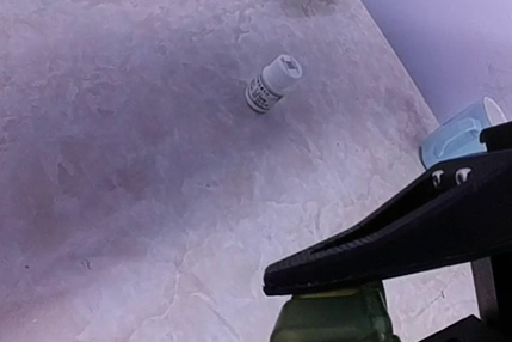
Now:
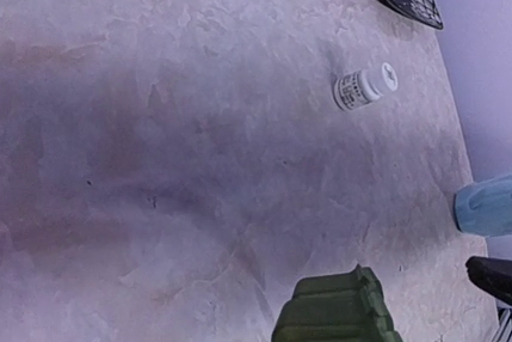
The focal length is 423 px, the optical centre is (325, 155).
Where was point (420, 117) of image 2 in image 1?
[358, 86]
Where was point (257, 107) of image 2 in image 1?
[165, 144]
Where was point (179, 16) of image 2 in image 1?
[66, 91]
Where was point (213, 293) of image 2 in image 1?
[166, 326]
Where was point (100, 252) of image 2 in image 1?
[54, 321]
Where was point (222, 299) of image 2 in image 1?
[177, 329]
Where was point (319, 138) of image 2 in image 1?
[240, 148]
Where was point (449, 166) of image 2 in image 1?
[406, 122]
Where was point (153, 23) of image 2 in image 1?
[44, 108]
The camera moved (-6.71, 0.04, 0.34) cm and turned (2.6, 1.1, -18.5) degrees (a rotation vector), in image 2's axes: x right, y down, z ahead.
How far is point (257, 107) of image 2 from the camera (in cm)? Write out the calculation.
Match in image 1: (165, 144)
Lens distortion: too large to triangulate
Estimated depth ≈ 28.2 cm
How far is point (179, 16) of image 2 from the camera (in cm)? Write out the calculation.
Match in image 1: (66, 91)
Lens distortion: too large to triangulate
Estimated depth ≈ 24.1 cm
